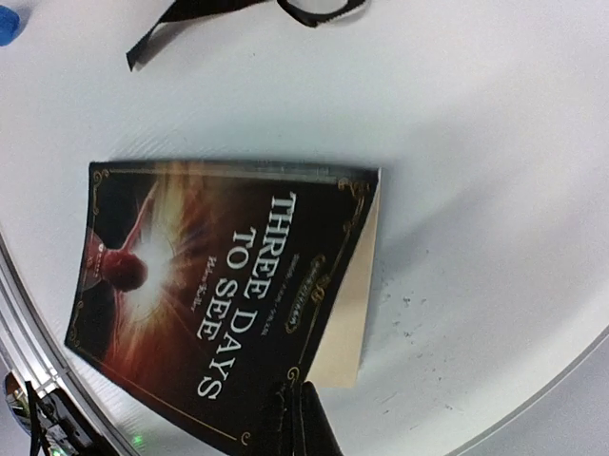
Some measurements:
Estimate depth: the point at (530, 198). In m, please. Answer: Around 0.205 metres.
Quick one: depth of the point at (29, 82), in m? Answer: 0.236 metres, roughly.
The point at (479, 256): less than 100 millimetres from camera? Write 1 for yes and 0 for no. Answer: 0
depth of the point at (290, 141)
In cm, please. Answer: Its depth is about 21.9 centimetres.
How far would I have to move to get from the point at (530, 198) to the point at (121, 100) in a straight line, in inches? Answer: Roughly 13.1 inches.
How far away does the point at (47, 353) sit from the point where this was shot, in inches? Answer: Estimated at 9.7 inches.
